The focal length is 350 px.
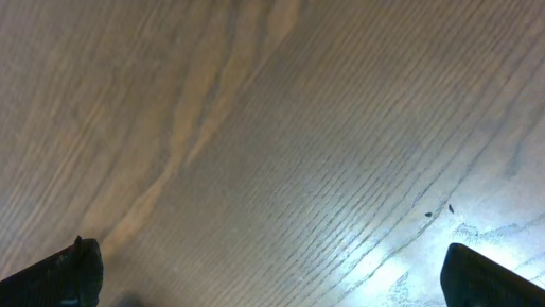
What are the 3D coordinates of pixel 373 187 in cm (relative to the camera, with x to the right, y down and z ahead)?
(7.3, 2.4, 24.8)

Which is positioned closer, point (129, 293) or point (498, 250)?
point (498, 250)

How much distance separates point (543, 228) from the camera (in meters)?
0.233

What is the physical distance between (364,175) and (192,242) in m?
0.150

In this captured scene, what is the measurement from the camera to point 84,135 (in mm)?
281

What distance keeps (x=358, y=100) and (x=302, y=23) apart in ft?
0.211

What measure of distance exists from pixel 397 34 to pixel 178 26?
0.496 feet

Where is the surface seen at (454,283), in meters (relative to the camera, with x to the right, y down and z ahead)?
(0.048, 0.034, 0.092)

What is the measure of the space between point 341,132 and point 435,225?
0.095 metres

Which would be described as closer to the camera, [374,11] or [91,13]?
[374,11]

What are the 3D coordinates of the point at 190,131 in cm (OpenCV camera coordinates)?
(-6.3, -1.7, 26.4)

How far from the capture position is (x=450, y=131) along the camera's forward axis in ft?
0.751

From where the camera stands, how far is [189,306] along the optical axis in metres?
0.305

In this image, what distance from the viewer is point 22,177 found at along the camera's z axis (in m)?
0.304

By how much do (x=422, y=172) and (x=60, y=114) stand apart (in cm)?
28.5

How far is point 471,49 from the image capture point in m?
0.214

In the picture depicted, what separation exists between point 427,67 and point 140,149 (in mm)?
220

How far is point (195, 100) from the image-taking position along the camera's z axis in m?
0.257

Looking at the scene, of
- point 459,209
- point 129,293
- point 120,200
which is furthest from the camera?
point 129,293

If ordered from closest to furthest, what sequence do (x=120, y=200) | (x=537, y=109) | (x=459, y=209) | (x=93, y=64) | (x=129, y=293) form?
1. (x=537, y=109)
2. (x=459, y=209)
3. (x=93, y=64)
4. (x=120, y=200)
5. (x=129, y=293)

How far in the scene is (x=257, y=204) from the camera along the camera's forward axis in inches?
10.56

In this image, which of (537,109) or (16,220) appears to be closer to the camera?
(537,109)

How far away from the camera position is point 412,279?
10.23 inches
